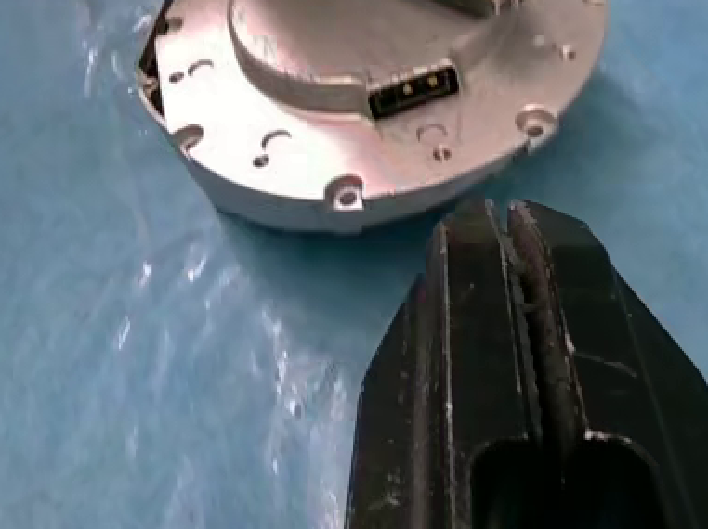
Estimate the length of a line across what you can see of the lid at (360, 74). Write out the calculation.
True size: about 9.4 cm
Endpoints: (140, 76), (589, 73)
Size in pixels = sqrt((589 - 140)^2 + (76 - 73)^2) = 449 px
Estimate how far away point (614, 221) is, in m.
0.148
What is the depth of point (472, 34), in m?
0.137
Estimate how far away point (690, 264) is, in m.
0.139
